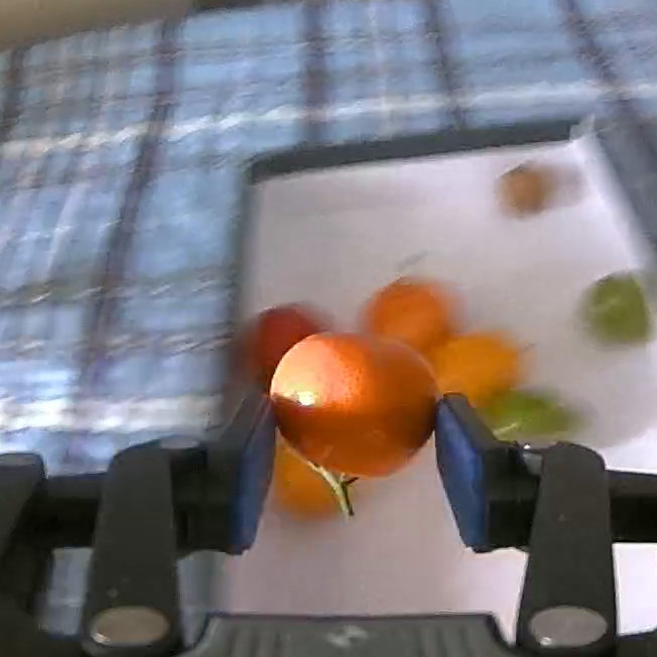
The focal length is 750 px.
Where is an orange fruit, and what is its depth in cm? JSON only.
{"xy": [352, 402], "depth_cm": 13.9}
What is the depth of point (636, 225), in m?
0.31
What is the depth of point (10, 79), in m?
0.53
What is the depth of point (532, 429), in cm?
24.8
